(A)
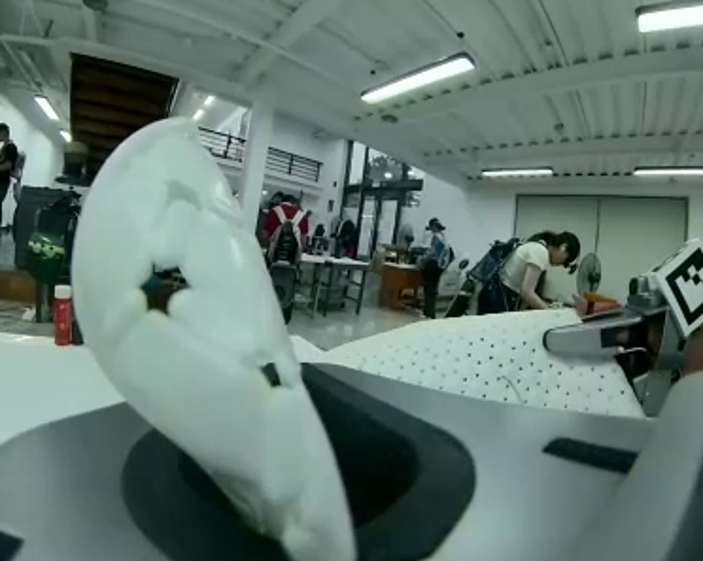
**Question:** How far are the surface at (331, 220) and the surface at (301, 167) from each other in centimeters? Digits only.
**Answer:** 106

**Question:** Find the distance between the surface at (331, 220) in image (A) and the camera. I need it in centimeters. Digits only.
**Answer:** 490

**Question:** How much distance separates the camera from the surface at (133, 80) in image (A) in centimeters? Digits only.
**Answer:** 217

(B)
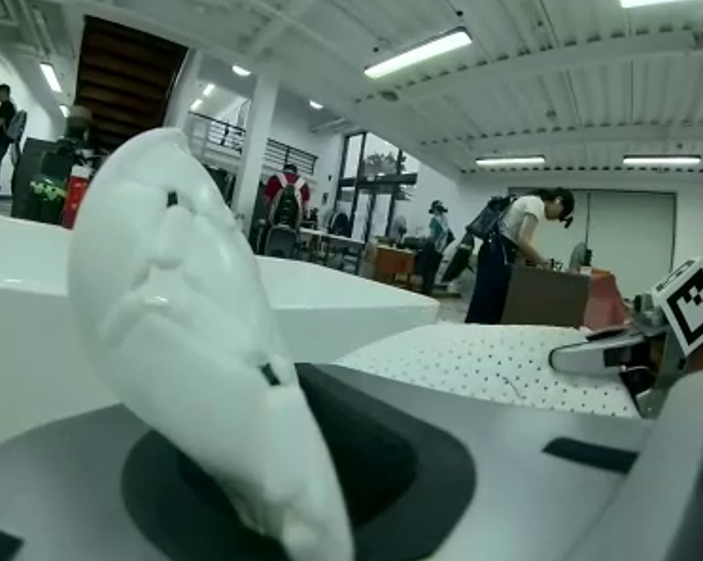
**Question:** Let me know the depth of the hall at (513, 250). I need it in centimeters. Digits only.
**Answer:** 195

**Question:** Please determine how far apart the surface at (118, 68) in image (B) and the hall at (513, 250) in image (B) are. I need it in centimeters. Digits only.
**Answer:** 455

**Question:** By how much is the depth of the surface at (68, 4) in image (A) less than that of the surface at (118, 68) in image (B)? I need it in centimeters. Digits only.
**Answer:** 116

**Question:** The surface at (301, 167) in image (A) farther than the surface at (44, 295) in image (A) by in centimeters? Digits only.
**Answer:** 282

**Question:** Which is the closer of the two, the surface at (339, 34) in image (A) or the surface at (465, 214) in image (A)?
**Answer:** surface at (339, 34) in image (A)

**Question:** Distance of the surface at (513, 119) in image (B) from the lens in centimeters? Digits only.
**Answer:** 370

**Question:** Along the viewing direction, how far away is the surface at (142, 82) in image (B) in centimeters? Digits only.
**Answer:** 251

